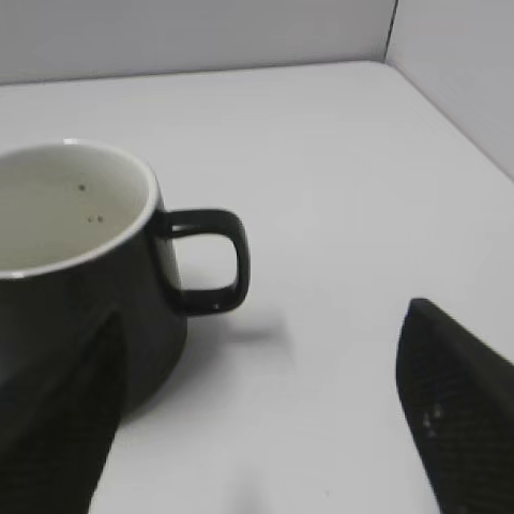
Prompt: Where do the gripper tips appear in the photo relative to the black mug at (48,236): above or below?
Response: Below

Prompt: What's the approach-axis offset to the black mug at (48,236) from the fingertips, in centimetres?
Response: 11.5 cm

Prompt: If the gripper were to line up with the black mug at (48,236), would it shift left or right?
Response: Left

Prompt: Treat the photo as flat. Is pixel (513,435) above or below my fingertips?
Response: Below

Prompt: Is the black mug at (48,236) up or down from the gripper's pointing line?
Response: Down

